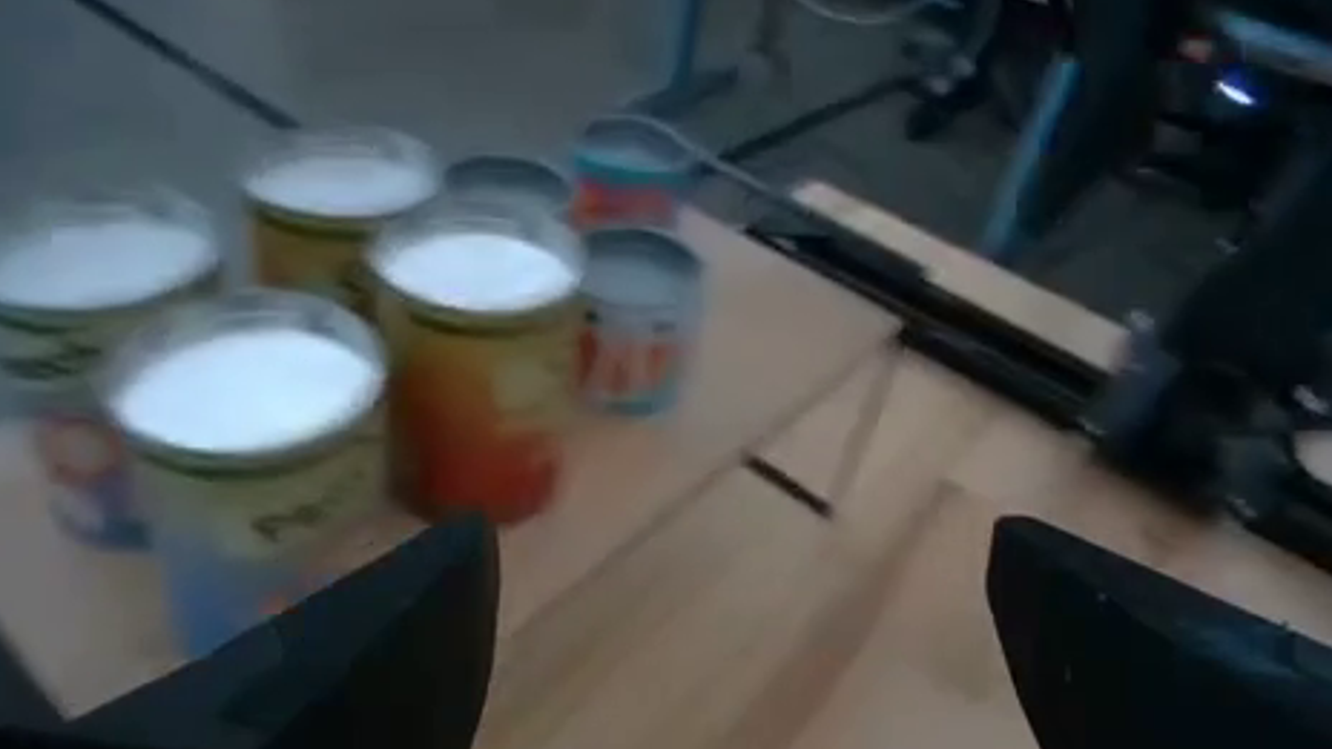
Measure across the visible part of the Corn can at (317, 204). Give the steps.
Physical size ≈ 5.2 cm
Opposite edges: (245, 180), (384, 226)
Apparent size = sqrt((384 - 245)^2 + (226 - 180)^2) = 146 px
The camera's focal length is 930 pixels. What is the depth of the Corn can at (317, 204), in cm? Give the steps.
Depth = focal length * physical size / apparent size = 930 * 5.2 / 146 = 33.1 cm
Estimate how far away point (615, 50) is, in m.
3.381
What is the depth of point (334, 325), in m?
0.263
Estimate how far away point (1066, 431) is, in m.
0.690
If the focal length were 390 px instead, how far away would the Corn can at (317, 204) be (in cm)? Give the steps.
Depth = focal length * physical size / apparent size = 390 * 5.2 / 146 = 13.9 cm
